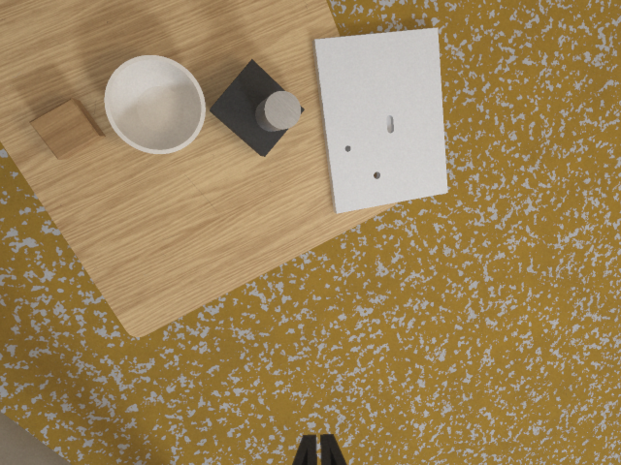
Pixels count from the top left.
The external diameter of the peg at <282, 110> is 3.1 cm.
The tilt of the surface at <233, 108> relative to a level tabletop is 0°.
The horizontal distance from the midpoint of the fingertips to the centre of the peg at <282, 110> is 11.7 cm.
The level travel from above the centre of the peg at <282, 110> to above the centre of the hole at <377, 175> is 14.0 cm.
